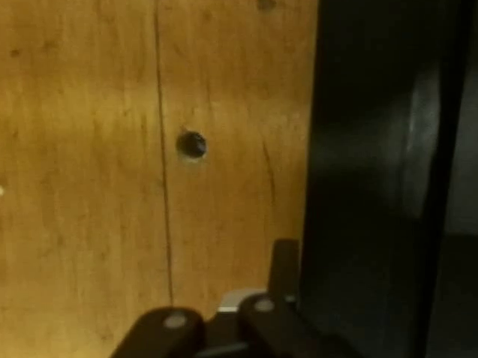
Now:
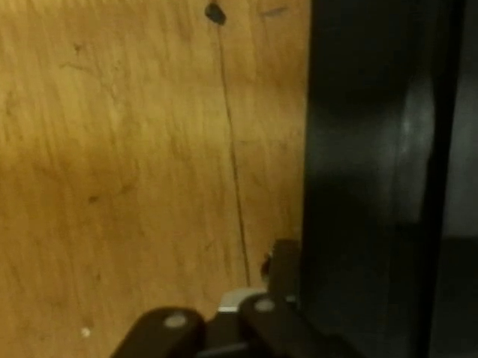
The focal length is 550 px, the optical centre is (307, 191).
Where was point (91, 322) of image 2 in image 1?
[6, 181]
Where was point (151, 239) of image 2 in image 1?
[70, 100]
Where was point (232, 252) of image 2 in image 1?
[149, 121]
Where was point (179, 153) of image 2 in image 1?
[103, 14]
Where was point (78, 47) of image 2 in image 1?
out of view
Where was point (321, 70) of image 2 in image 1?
moved
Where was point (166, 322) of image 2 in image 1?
on the gripper
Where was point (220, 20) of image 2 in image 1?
out of view
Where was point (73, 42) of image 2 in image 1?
out of view
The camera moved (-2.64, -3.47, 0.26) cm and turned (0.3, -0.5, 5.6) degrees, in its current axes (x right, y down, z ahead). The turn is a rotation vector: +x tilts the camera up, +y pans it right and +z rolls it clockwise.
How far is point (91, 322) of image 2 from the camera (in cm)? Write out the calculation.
In image 1: (6, 181)
Lens distortion: small
With the camera's turn undone = (6, 181) rotated by (-0.3, 0.5, -5.6) degrees = (13, 213)
Disparity in y = 213 - 322 = -109 px
Pixels from centre = 213 - 191 = 22 px
Depth = (focal length × move down - pixels from centre × move ahead) / disparity = (550 × (-3.47) - 22 × 0.26) / (-109) = (-1908.5 - 5.72) / (-109) = -1914.22 / (-109) = 17.6 cm
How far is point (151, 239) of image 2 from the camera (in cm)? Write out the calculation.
In image 1: (70, 100)
Lens distortion: small
With the camera's turn undone = (70, 100) rotated by (-0.3, 0.5, -5.6) degrees = (68, 127)
Disparity in y = 127 - 239 = -112 px
Pixels from centre = 127 - 191 = -64 px
Depth = (focal length × move down - pixels from centre × move ahead) / disparity = (550 × (-3.47) - (-64) × 0.26) / (-112) = (-1908.5 - (-16.64)) / (-112) = -1891.86 / (-112) = 16.9 cm
